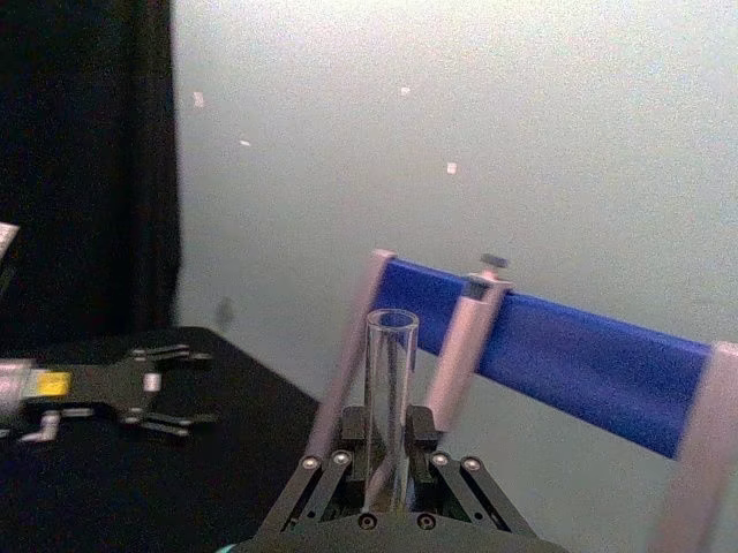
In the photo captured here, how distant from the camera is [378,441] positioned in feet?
0.471

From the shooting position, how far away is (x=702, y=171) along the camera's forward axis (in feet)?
1.096

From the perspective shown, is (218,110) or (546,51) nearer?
(546,51)

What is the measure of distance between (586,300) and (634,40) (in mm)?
214

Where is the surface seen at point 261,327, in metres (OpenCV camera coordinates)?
(-0.183, 0.088, 0.787)

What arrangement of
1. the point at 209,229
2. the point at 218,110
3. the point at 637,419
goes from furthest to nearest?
the point at 209,229
the point at 218,110
the point at 637,419

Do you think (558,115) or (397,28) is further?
(397,28)

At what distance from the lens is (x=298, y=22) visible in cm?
64.9

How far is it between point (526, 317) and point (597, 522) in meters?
0.233

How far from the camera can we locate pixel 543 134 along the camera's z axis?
1.361ft

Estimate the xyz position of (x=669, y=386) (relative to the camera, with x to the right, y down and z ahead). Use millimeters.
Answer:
(175, 64, 261)

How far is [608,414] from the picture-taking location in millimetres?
280

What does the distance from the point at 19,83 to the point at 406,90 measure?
0.690 metres

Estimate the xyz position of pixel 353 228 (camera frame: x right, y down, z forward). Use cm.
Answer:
(-1.8, -6.4, 60.6)

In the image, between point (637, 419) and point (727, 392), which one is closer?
point (727, 392)

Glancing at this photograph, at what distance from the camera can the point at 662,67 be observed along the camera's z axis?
1.136 ft

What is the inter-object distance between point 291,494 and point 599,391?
9.29 inches

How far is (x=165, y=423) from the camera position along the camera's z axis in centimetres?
39.0

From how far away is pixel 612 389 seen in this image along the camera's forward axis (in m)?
0.281

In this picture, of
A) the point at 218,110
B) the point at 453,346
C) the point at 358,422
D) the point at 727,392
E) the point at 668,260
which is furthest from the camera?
the point at 218,110

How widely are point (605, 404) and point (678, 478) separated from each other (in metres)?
0.051

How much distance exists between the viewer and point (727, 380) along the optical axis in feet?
0.789

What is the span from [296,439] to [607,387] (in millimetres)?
407
